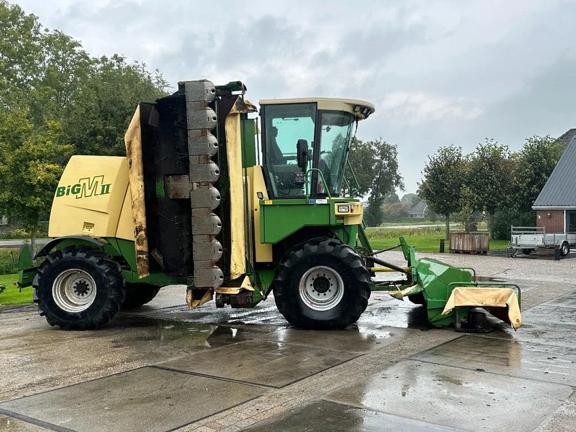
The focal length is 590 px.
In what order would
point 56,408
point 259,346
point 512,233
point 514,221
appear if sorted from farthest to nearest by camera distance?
point 514,221 > point 512,233 > point 259,346 > point 56,408

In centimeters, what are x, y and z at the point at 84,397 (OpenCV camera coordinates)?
(-191, 171, 553)

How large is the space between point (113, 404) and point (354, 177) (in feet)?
19.3

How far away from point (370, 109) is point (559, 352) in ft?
15.0

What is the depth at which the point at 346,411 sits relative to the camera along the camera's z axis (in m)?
5.08

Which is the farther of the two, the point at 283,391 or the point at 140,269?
the point at 140,269

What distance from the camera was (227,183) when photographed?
8.77m

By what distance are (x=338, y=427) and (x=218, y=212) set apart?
4.70m

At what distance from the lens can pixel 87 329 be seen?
8.97 m

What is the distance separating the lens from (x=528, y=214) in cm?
3481

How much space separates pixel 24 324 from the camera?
31.6 feet

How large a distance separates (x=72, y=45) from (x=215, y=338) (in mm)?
41857

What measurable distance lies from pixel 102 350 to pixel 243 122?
389 centimetres

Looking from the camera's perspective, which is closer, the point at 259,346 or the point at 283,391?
the point at 283,391

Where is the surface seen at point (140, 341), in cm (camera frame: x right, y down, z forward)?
(-204, 174, 811)

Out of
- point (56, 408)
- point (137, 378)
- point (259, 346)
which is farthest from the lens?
point (259, 346)

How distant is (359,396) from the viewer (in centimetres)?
550

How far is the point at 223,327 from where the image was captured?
9062mm

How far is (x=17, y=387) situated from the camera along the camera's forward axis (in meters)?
5.92

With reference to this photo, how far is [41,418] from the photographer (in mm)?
4984

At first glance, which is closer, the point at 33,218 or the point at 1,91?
the point at 33,218

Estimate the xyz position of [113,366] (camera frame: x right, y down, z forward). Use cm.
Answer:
(-199, 172, 673)

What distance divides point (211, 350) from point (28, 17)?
42950 millimetres
